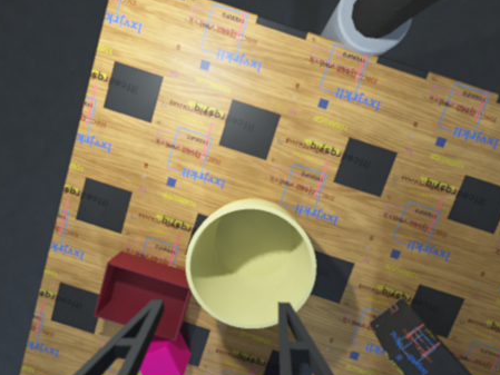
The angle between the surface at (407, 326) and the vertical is 0 deg.
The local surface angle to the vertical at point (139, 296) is 90 deg.
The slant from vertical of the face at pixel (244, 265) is 90 deg.
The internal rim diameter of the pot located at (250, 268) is 13.8 centimeters.
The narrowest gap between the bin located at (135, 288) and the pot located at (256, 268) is 2.7 centimeters.
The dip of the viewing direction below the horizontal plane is 79 deg.
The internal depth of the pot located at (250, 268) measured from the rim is 8.9 centimeters.
